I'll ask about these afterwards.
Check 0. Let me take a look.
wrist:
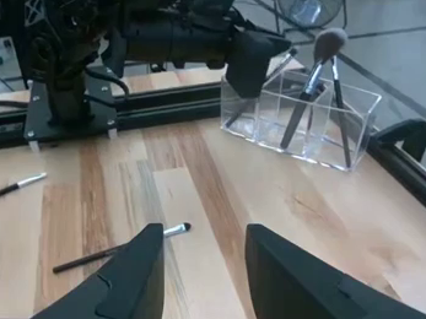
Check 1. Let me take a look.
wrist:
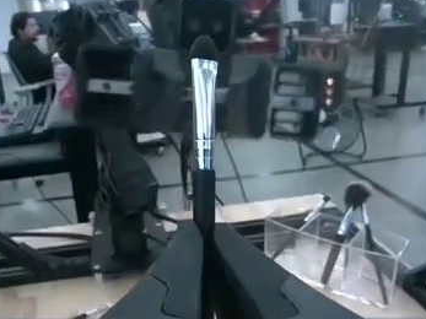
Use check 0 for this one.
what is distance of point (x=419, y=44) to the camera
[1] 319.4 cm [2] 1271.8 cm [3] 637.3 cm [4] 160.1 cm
1

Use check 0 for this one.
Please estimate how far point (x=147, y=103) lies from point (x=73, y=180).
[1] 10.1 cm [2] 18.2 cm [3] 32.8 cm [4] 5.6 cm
2

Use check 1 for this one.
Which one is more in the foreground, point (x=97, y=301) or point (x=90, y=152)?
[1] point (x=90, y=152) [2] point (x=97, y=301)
2

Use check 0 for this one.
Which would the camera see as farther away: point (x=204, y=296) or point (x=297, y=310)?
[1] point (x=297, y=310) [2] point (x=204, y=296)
2

